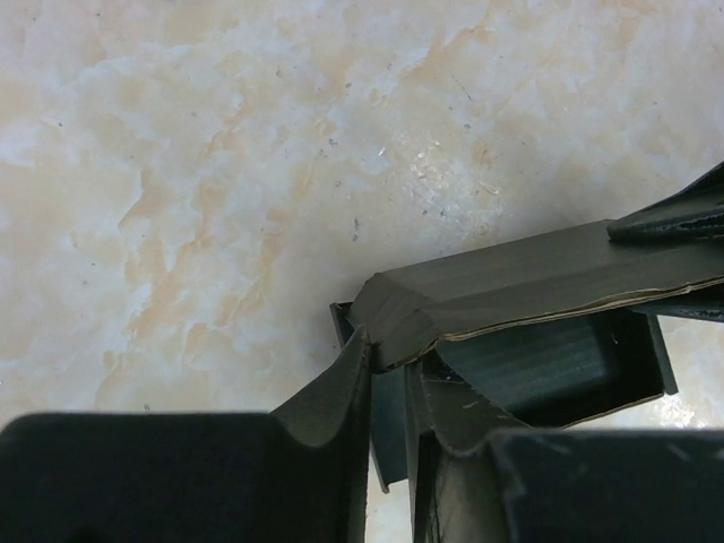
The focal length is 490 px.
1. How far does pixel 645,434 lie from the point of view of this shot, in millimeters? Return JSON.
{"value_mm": 32}
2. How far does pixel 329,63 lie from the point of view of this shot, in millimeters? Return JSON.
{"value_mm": 228}
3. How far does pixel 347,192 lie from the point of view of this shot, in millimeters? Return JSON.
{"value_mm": 229}
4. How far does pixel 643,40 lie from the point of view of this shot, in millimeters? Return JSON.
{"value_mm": 252}
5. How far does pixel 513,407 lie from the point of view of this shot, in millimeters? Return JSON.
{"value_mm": 220}
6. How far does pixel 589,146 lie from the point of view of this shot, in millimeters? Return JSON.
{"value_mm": 247}
